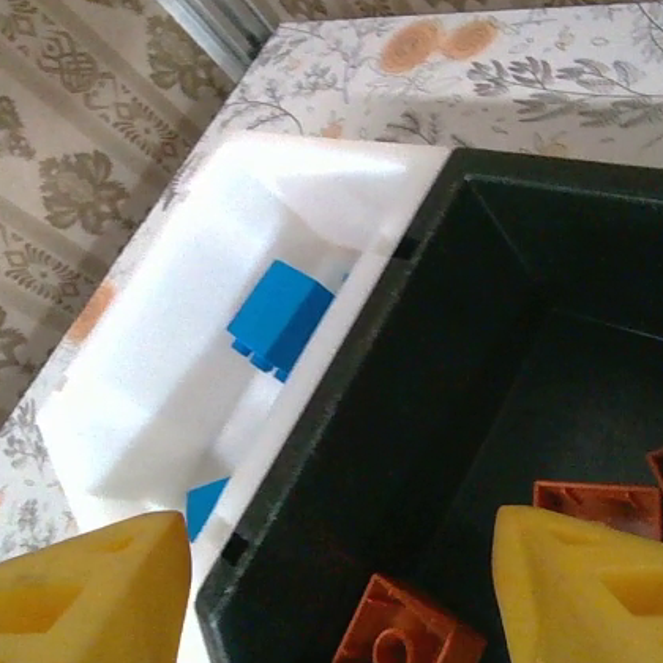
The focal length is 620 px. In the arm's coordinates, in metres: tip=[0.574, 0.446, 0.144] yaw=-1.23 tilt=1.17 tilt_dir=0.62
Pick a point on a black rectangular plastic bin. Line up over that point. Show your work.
Black rectangular plastic bin: pixel (570, 319)
Going straight down, the gripper lands at: (571, 640)
Gap right in the picture: about 0.025 m
Gap up in the picture: about 0.095 m
Picture right, in the arm's axes = (cos(yaw), sin(yaw)) = (cos(-1.23), sin(-1.23)) = (0.334, -0.942)
Picture up, in the arm's axes = (-sin(yaw), cos(yaw)) = (0.942, 0.334)
Move = gap right * picture right + gap up * picture up = 0.025 * (0.334, -0.942) + 0.095 * (0.942, 0.334) = (0.098, 0.008) m
Goal = tip + move = (0.574, 0.446) + (0.098, 0.008) = (0.672, 0.454) m
Distance to move = sqrt(0.098^2 + 0.008^2) = 0.098 m
Lined up before moving (within 0.02 m)? 0.098 >= 0.02, so no
